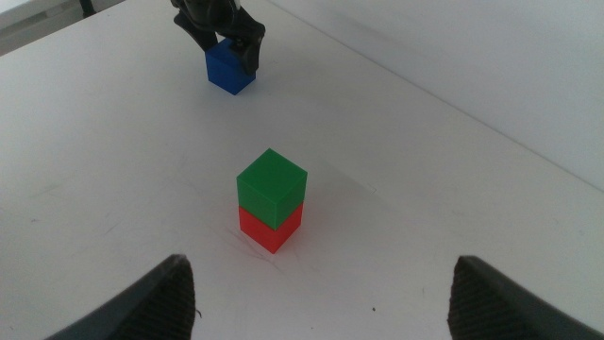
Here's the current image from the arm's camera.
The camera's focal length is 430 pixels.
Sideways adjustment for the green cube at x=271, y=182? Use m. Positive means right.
-0.035
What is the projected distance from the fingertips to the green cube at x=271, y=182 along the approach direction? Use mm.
274
